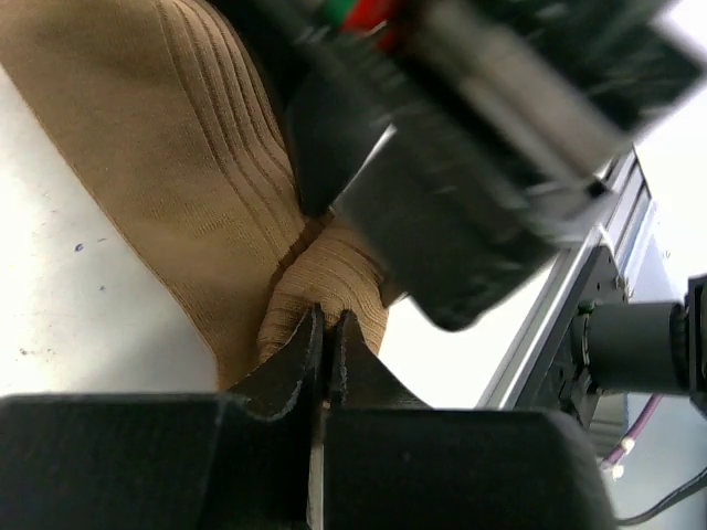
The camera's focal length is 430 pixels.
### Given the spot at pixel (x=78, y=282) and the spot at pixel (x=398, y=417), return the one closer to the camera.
The spot at pixel (x=398, y=417).

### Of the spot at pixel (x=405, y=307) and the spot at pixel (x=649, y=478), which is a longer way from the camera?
The spot at pixel (x=649, y=478).

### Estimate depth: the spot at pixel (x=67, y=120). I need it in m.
0.123 m.

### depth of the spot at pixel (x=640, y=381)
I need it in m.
0.277 m.

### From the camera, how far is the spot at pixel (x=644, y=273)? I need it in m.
0.453 m.

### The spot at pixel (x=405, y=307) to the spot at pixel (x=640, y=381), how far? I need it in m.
0.182 m.

